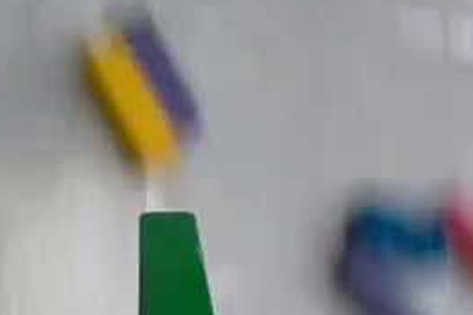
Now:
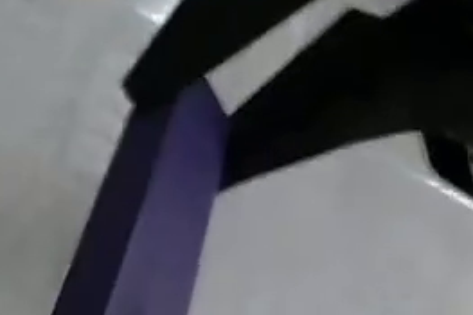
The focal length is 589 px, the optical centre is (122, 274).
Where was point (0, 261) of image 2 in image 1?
[28, 96]
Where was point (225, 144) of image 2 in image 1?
moved
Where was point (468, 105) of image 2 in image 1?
out of view
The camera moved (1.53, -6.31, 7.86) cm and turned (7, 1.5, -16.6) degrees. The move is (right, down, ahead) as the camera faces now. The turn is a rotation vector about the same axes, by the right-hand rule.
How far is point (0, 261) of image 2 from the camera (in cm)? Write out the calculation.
In image 1: (28, 96)
Lens distortion: small
Corrected for the turn = (28, 96) rotated by (-7, -1.5, 16.6) degrees = (59, 150)
Disparity in y = 150 - 261 = -111 px
Pixels from centre = 150 - 274 = -124 px
Depth = (focal length · move down - pixels from centre · move ahead) / disparity = (589 · (-6.31) - (-124) · 7.86) / (-111) = (-3716.59 - (-974.64)) / (-111) = -2741.95 / (-111) = 24.7 cm
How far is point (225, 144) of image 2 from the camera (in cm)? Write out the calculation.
In image 1: it moved, so can't triangulate
Depth by eye ≈ 14.9 cm
